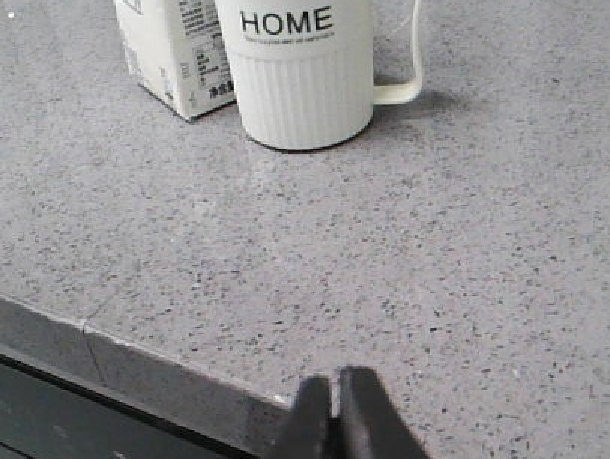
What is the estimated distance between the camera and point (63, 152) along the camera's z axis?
16.67 inches

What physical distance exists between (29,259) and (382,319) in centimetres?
17.0

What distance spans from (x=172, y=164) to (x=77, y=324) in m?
0.122

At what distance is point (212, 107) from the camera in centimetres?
43.6

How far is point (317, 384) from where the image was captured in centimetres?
10.7

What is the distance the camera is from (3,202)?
38.9cm

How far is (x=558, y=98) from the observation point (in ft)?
1.311

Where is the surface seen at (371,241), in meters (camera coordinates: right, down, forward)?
(0.029, 0.005, 0.321)

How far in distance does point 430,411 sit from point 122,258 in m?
0.161

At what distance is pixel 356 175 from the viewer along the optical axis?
365 millimetres

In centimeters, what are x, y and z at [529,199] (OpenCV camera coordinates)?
(10.2, -1.4, 33.0)

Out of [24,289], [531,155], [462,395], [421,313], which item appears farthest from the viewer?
[531,155]

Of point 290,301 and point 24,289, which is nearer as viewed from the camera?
point 290,301

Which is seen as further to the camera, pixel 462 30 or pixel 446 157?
pixel 462 30

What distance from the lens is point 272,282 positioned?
0.307 meters

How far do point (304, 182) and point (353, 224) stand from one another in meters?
0.046

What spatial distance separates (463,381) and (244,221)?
5.39 inches

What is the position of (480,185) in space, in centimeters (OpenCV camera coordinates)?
(8.3, -2.1, 34.4)

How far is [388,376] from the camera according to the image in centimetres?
25.8

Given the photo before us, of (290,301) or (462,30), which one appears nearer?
(290,301)

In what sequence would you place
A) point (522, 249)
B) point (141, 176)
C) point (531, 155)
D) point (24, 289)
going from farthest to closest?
point (141, 176)
point (531, 155)
point (24, 289)
point (522, 249)

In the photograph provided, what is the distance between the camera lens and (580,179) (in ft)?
1.105

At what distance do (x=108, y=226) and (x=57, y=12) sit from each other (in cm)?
32.6
